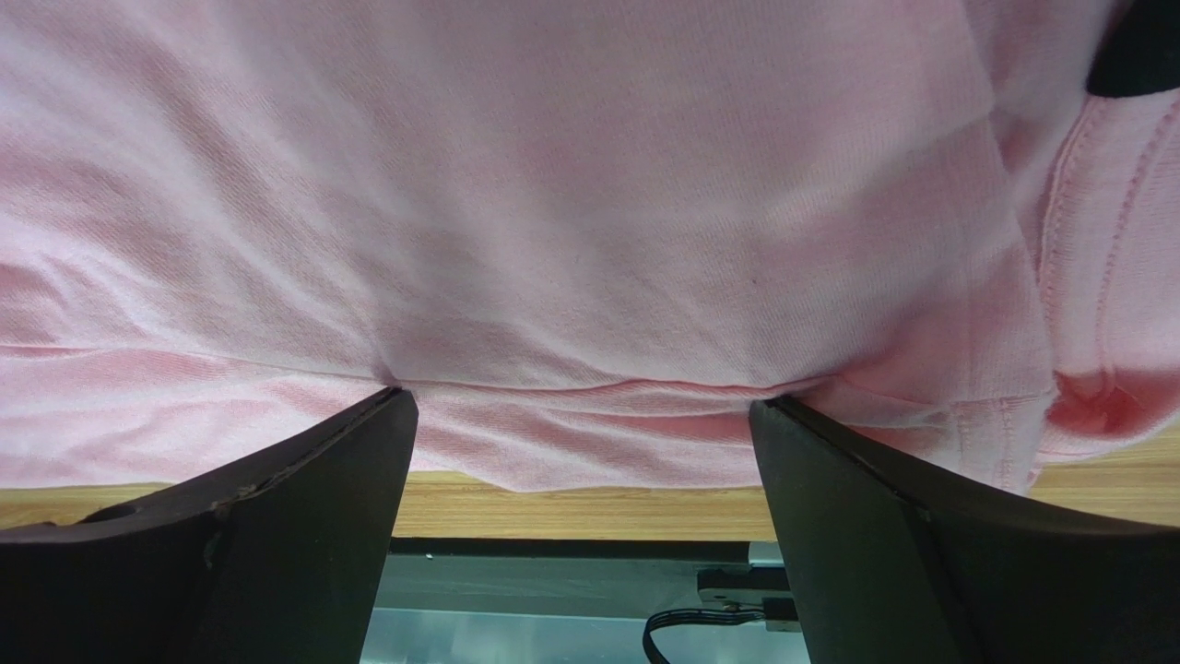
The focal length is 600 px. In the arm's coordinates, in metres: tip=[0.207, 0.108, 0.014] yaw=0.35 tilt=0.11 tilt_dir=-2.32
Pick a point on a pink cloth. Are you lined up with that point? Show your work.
Pink cloth: pixel (554, 250)
Going straight down, the gripper lands at: (580, 398)
Gap right in the picture: about -0.004 m
Gap up in the picture: about 0.051 m
Picture right, in the arm's axes = (cos(yaw), sin(yaw)) = (cos(0.35), sin(0.35)) = (0.939, 0.343)
Picture up, in the arm's axes = (-sin(yaw), cos(yaw)) = (-0.343, 0.939)
Move = gap right * picture right + gap up * picture up = -0.004 * (0.939, 0.343) + 0.051 * (-0.343, 0.939) = (-0.021, 0.047) m
New position = tip + move = (0.207, 0.108) + (-0.021, 0.047) = (0.186, 0.155) m
Distance to move = sqrt((-0.021)^2 + 0.047^2) = 0.051 m
Lined up (within 0.02 m)? 0.051 >= 0.02, so no
